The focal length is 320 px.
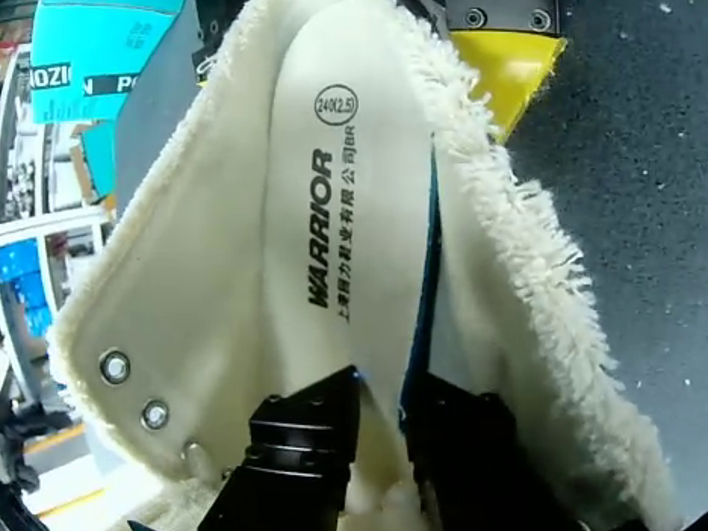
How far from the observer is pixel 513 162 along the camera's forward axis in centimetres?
7.9

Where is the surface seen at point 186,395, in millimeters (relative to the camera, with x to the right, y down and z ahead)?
(-55, 42, 88)

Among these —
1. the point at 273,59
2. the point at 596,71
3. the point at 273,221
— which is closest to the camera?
the point at 596,71

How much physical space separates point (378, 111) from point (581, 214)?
62mm

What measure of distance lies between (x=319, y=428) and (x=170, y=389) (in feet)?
0.163

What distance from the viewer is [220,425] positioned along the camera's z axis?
0.100 meters

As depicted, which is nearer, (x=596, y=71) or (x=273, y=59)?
(x=596, y=71)

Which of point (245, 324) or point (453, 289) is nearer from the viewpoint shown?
point (453, 289)

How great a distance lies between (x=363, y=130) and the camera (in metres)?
0.080

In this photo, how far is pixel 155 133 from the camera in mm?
229

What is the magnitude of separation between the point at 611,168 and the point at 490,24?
5.6 centimetres

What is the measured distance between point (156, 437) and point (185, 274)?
0.052 meters

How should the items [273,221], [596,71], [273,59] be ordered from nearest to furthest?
1. [596,71]
2. [273,59]
3. [273,221]

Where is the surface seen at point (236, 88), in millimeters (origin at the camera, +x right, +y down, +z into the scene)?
(-36, -52, 81)

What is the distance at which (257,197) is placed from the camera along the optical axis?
10.5 centimetres

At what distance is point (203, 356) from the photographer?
98 millimetres

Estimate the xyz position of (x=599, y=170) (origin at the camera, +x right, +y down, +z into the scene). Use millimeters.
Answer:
(66, -26, 65)

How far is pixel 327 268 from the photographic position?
0.333 feet

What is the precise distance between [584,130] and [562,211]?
0.024m

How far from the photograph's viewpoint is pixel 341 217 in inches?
3.65

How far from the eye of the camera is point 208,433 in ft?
0.307

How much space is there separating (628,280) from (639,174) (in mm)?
30
